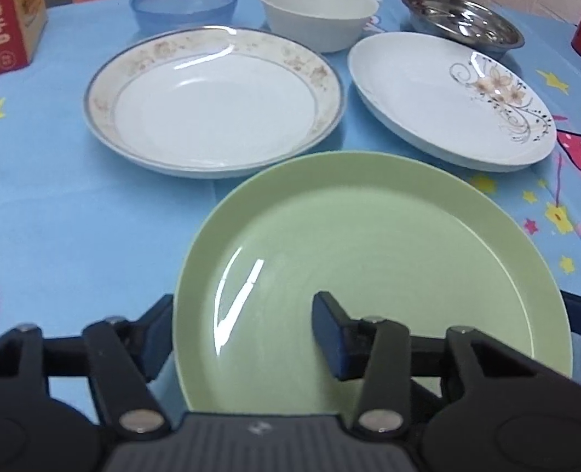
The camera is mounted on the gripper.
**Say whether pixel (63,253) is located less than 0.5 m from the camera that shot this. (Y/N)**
Y

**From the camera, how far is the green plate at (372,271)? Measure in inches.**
7 in

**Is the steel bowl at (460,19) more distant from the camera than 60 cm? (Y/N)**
N

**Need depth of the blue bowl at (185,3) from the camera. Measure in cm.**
36 cm

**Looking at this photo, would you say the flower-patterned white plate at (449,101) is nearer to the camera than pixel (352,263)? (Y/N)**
N

